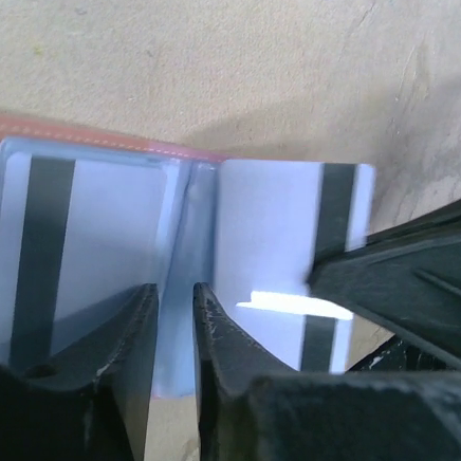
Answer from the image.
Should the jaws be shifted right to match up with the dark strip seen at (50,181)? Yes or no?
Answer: no
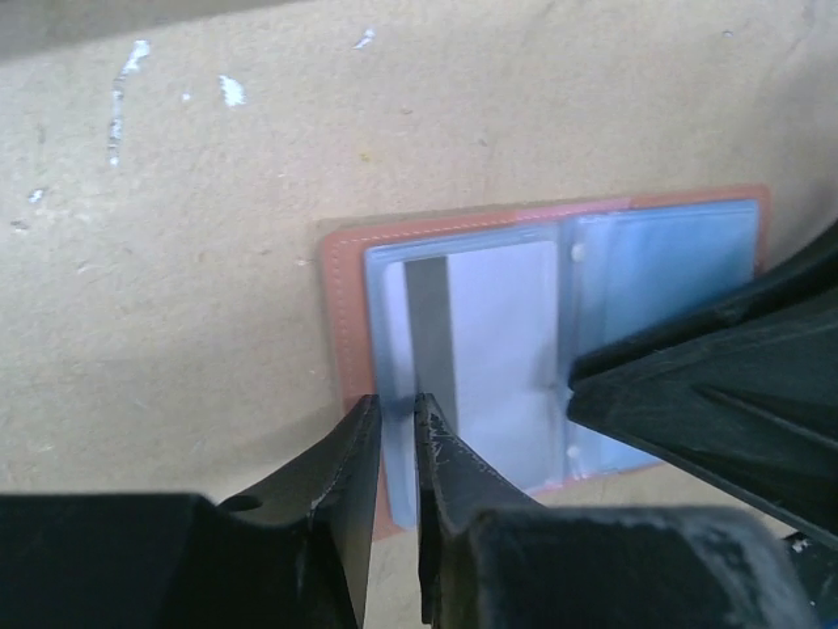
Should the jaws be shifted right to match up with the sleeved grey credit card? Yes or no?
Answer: yes
